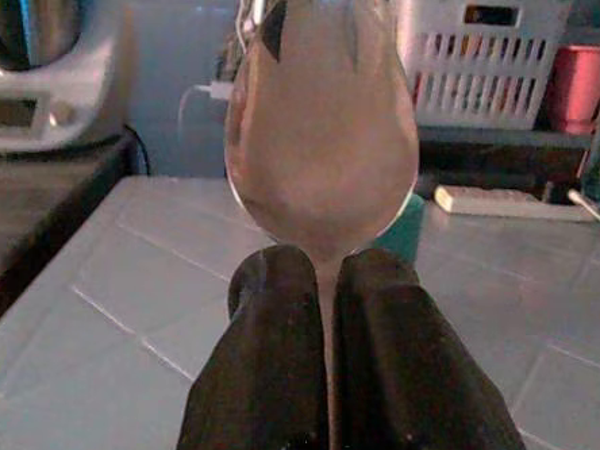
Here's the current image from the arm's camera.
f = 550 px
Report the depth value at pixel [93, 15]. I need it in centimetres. approx. 83.8 cm
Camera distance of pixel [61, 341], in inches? approx. 12.8 in
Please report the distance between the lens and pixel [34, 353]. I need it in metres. approx. 0.311 m
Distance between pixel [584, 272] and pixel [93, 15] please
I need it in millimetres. approx. 756 mm
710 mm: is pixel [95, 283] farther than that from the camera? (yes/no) no
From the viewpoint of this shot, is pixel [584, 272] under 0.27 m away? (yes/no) no
